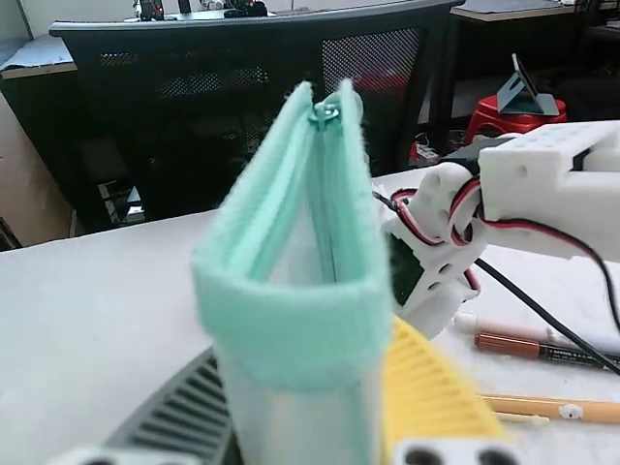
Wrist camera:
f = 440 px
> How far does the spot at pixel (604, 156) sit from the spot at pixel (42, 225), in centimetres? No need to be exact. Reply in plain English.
Straight-line distance, the spot at pixel (42, 225) to the spot at pixel (604, 156): 123 centimetres.
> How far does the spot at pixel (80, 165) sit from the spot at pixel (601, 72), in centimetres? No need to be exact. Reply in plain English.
Straight-line distance, the spot at pixel (601, 72) to the spot at pixel (80, 165): 222 centimetres.
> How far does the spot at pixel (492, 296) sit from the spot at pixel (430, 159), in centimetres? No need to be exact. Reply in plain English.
Straight-line distance, the spot at pixel (430, 159) to the spot at pixel (492, 296): 198 centimetres.
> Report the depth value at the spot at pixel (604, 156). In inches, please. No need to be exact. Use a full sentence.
The spot at pixel (604, 156) has a depth from the camera of 6 inches.
